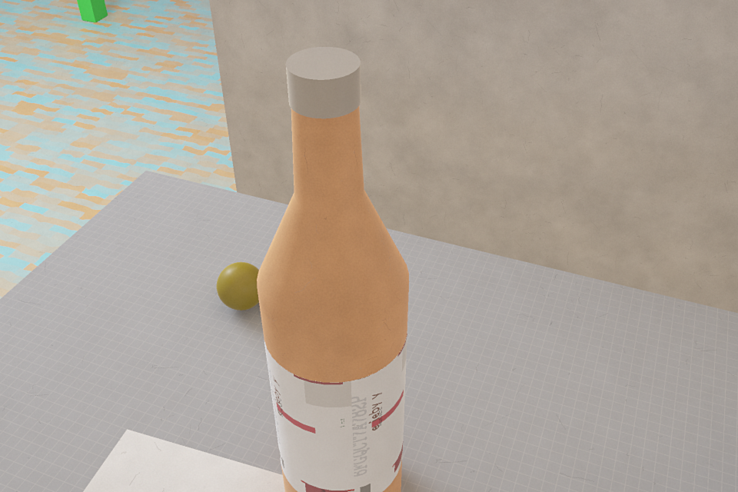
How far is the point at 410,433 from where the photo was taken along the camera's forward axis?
523mm

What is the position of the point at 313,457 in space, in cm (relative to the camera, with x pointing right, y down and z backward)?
(-3.1, 11.6, -40.8)

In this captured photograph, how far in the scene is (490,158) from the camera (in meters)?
0.82

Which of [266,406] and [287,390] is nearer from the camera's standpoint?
[287,390]

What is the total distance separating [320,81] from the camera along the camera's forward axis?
0.944 ft

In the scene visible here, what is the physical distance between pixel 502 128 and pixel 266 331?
49.7 centimetres

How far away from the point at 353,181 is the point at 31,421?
35.1cm

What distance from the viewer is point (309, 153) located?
0.31 metres

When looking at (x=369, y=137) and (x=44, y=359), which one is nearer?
(x=44, y=359)

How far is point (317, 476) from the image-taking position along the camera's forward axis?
0.42 meters

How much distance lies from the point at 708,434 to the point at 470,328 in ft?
0.61

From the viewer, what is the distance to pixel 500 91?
2.532 ft

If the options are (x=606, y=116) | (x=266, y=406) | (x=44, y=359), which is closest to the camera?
(x=266, y=406)

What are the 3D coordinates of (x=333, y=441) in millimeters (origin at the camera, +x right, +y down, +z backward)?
(-19, 104, -396)

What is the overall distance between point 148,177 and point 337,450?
0.47 metres

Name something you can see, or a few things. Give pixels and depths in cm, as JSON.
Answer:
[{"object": "ball", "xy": [238, 286], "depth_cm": 59.4}]

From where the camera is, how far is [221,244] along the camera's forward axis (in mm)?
687

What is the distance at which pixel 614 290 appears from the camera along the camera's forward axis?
0.64 metres
